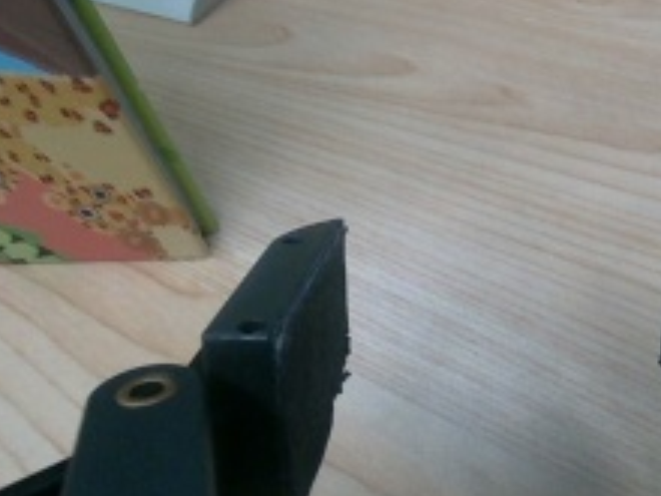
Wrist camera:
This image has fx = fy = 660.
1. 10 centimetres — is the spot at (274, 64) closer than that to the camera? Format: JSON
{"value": false}
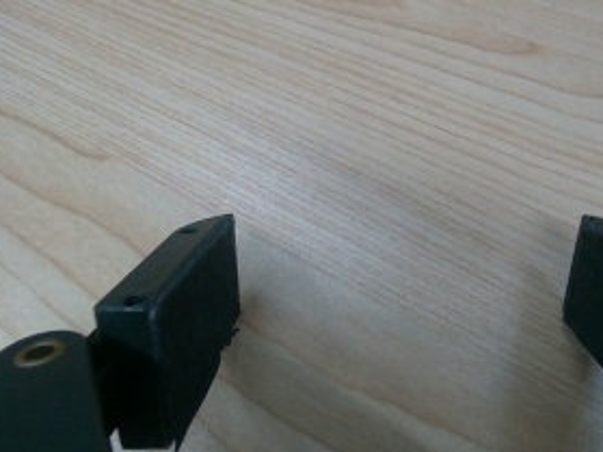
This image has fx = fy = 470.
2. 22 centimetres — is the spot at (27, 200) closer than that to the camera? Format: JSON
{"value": true}
